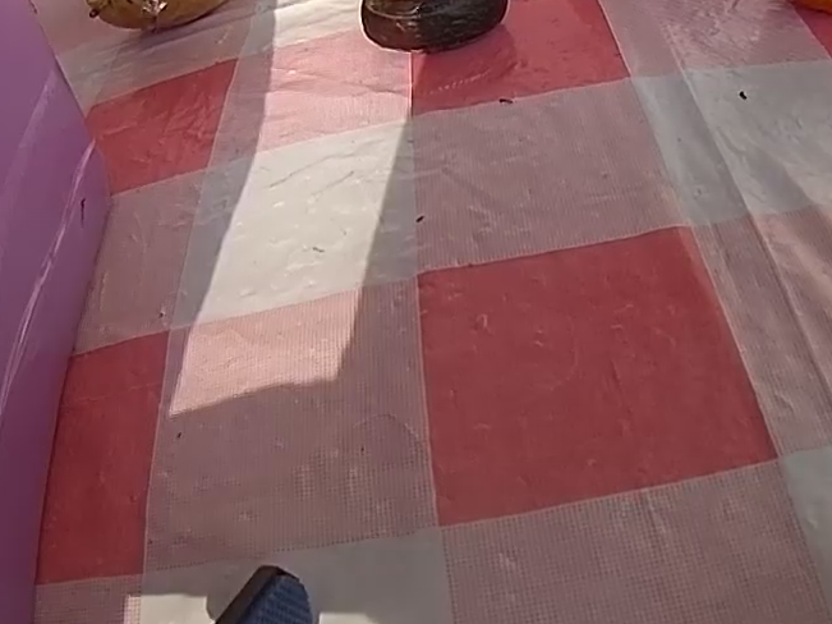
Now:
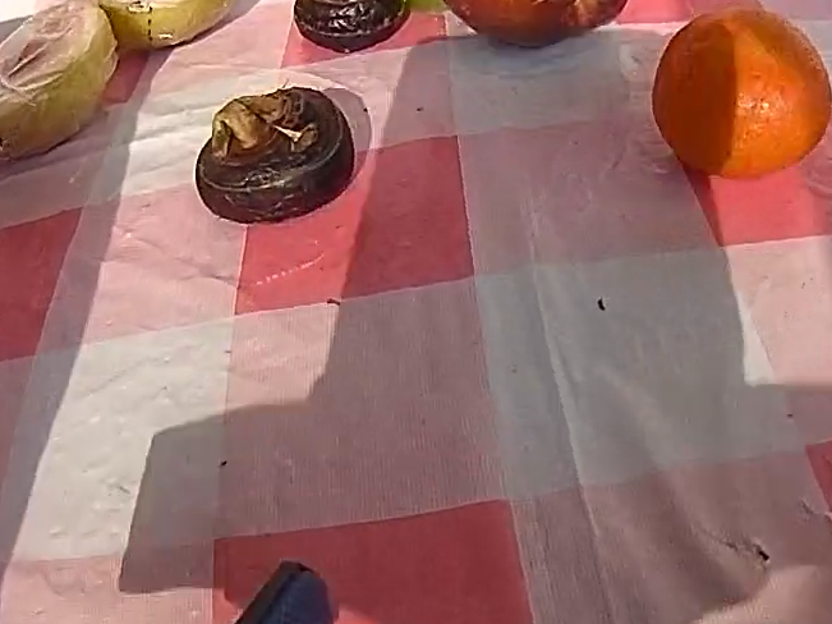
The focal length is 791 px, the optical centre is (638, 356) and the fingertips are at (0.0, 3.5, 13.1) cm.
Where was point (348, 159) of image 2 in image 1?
out of view
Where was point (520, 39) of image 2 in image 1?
out of view
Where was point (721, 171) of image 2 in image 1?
[826, 5]
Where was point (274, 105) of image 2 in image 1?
out of view
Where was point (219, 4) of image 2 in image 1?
out of view
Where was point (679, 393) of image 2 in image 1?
[820, 154]
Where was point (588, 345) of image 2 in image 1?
[739, 123]
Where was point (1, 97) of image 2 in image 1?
out of view
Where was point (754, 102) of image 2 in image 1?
out of view
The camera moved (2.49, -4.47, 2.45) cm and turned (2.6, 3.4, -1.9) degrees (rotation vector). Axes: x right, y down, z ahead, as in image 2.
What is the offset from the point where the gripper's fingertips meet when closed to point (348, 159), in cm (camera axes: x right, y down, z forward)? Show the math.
Match in image 1: out of view, so can't triangulate
Estimated depth ~ 18.3 cm
Right of the camera ~ -7.2 cm
Down from the camera ~ -4.9 cm
Offset = (right, down, depth) - fingertips = (-7.2, -4.9, 18.3) - (0.0, 3.5, 13.1) = (-7.2, -8.4, 5.2) cm
Between the fingers? no
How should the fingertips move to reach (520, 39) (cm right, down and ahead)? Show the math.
Match in image 1: out of view, so can't triangulate
Estimated depth ~ 22.5 cm
Right of the camera ~ -3.6 cm
Down from the camera ~ -9.6 cm
Offset = (right, down, depth) - fingertips = (-3.6, -9.6, 22.5) - (0.0, 3.5, 13.1) = (-3.6, -13.1, 9.4) cm
Between the fingers? no
